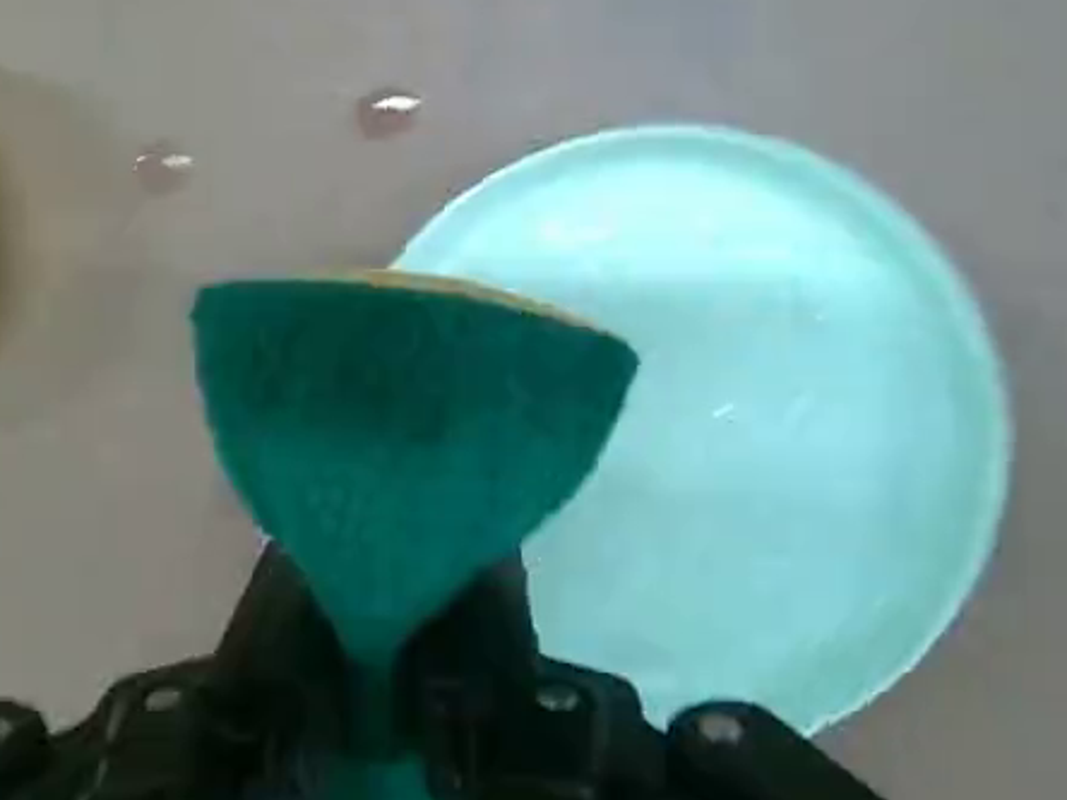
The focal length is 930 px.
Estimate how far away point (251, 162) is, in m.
0.283
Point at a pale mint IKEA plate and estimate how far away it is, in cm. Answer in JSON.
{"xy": [777, 534], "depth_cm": 27.4}
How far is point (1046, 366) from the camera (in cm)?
26.1
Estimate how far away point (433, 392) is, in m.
0.120
